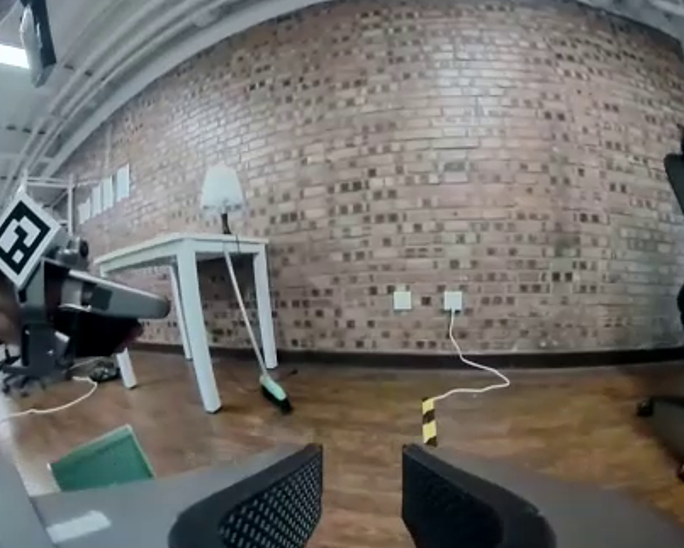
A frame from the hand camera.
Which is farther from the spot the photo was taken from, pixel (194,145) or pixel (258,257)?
Pixel (194,145) is further.
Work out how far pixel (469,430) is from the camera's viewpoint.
Pixel (469,430) sits about 0.7m away.
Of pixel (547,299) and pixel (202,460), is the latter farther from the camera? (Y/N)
N
